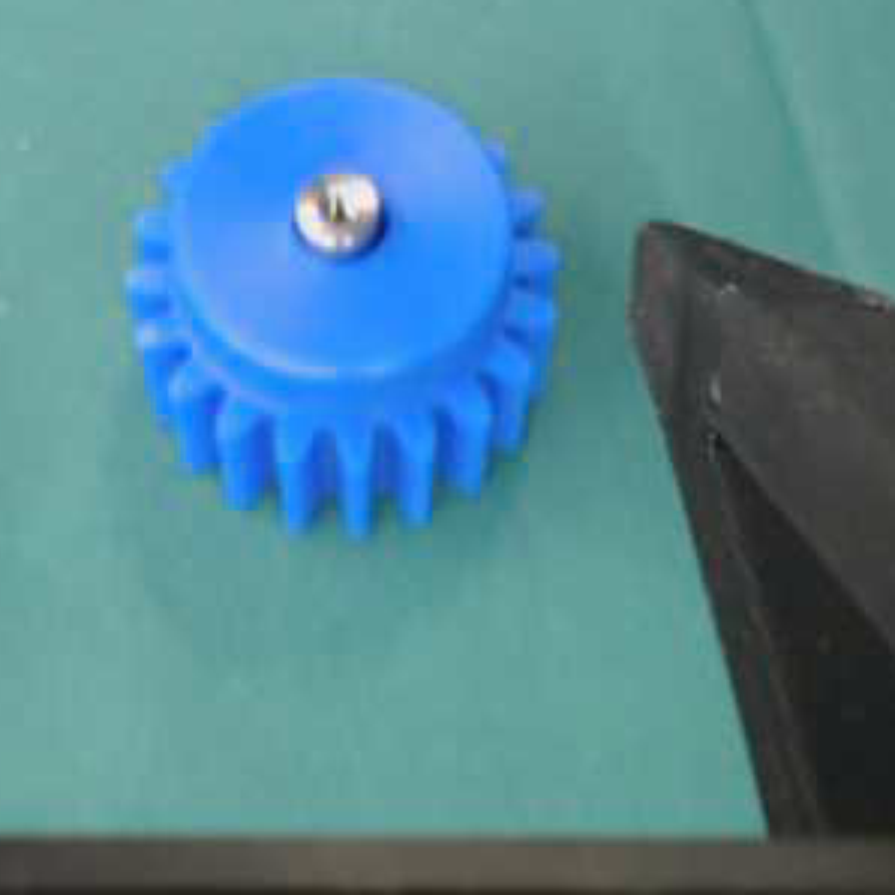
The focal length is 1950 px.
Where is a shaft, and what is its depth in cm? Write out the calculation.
Location: (337, 208)
Opposite edges: (311, 183), (371, 243)
Size in the image = √((371 - 311)² + (243 - 183)²) = 85 px
Real size ≈ 1.3 cm
Distance = focal length × real size / size in the image = 1950 × 1.3 / 85 = 29.8 cm
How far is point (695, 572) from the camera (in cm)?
29.9
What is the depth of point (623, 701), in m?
0.290
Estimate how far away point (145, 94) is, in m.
0.342
